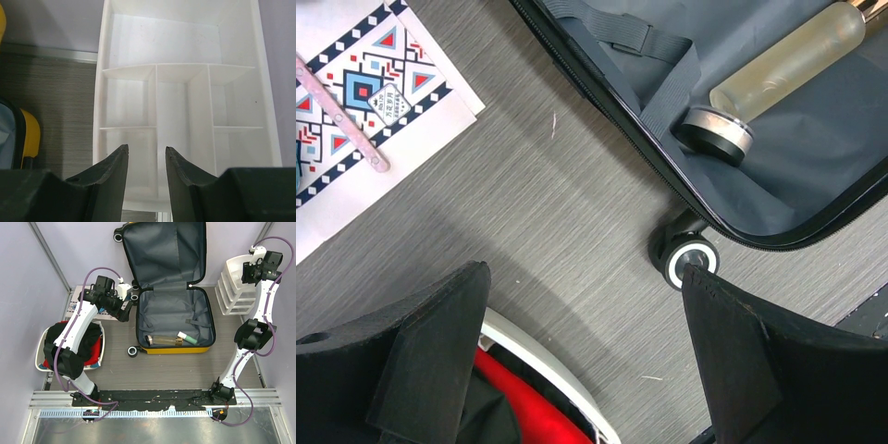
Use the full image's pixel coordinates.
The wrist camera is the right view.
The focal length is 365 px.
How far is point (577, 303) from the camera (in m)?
0.381
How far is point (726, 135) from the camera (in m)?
0.294
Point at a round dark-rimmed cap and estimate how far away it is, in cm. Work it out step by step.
Pixel: (717, 134)
Edges: (682, 121), (748, 148)
Apparent span = sqrt((748 - 682)^2 + (148 - 121)^2) = 71 px
Real span: about 6.0 cm
Distance from the camera = focal length * real span / apparent span = 365 * 6.0 / 71 = 30.8 cm
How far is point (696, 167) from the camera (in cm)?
30.0
